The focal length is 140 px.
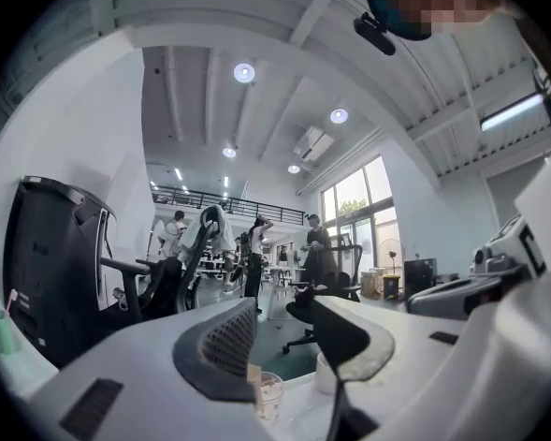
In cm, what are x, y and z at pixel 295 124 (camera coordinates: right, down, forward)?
(71.1, -369.2, 475.7)

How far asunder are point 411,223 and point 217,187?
783.1 centimetres

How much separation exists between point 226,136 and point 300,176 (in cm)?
404.5

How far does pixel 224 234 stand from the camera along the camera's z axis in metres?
0.922

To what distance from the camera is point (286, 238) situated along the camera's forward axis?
6.549m

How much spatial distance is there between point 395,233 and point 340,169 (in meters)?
3.131

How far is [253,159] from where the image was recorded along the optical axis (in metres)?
6.550

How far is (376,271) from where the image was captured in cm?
290.3

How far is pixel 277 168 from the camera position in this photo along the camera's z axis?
6.841 m

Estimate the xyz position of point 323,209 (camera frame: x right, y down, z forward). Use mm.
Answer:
(2087, -503, 5939)

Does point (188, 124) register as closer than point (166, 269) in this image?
No

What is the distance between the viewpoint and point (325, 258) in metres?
1.450

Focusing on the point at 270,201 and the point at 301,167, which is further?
the point at 270,201

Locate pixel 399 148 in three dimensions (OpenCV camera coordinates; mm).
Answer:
(3491, -2102, 2916)

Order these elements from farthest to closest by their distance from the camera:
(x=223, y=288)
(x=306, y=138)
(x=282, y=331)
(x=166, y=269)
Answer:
(x=306, y=138) → (x=223, y=288) → (x=282, y=331) → (x=166, y=269)

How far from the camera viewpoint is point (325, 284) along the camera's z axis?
1290 mm

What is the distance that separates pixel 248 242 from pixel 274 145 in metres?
5.018

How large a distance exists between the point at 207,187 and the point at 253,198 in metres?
2.638

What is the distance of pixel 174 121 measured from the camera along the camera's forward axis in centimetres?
420.4

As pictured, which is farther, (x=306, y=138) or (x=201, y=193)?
(x=201, y=193)

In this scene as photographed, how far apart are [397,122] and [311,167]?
190.64 inches

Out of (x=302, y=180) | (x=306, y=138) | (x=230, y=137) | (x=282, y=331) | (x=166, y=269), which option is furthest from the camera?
(x=302, y=180)

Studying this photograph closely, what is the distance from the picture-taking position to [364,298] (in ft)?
9.056
